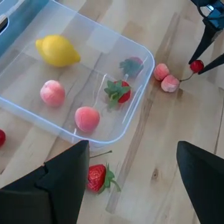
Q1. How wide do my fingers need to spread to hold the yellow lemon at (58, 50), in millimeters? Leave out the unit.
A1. 47

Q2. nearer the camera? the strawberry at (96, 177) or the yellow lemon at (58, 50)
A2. strawberry

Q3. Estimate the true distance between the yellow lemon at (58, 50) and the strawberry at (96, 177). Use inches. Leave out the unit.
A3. 6.9

